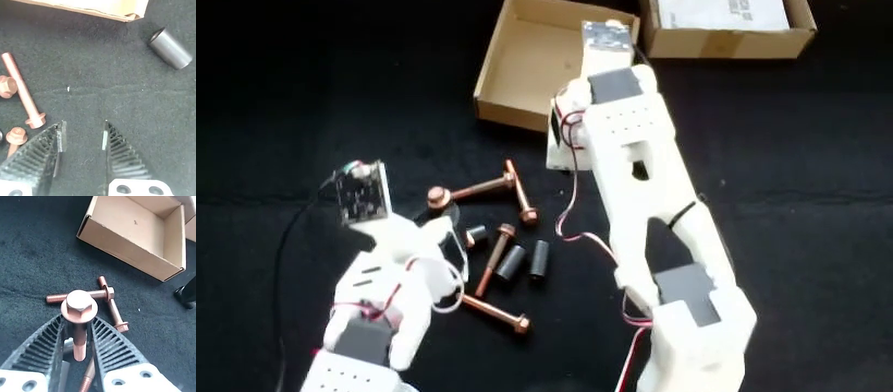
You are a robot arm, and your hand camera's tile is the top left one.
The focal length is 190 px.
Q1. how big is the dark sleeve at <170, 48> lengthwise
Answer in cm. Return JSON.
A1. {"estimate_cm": 3.9}

